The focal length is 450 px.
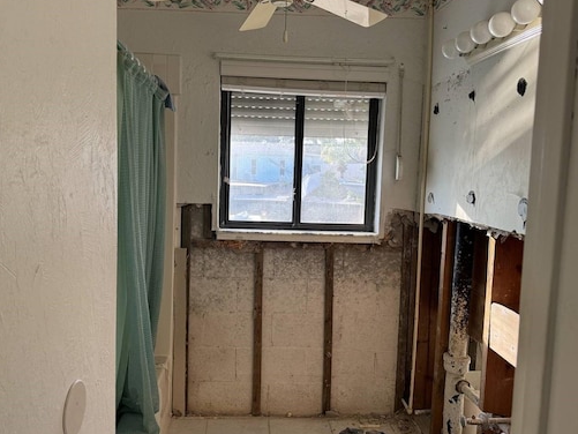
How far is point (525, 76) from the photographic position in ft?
6.00

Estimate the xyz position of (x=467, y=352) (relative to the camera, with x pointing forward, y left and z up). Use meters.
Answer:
(2.68, -1.02, -0.77)

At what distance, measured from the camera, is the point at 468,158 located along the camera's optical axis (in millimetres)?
2335

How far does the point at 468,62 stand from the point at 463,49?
91mm

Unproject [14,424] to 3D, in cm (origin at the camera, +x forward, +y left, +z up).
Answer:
(60, 37, -28)

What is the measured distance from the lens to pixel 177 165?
111 inches

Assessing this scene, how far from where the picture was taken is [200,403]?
2.99 metres

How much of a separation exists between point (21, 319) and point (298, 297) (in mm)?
2448

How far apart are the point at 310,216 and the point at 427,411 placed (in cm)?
145

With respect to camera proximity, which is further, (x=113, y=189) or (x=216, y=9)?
(x=216, y=9)

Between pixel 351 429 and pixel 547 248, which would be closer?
pixel 547 248

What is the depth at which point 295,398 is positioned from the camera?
3.03 m

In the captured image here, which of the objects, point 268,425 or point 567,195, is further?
point 268,425

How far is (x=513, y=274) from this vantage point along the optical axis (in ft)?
6.96

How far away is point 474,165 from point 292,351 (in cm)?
162

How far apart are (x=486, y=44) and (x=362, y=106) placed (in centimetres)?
97

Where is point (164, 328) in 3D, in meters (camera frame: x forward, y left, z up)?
(2.76, 0.77, -0.68)

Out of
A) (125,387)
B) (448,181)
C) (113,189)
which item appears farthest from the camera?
(448,181)

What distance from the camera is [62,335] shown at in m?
0.73

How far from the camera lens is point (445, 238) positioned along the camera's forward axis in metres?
2.67

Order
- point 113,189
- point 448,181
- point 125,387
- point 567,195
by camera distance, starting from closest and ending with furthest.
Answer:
point 567,195 → point 113,189 → point 125,387 → point 448,181

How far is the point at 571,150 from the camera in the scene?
0.45 metres

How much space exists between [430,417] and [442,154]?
5.13 ft
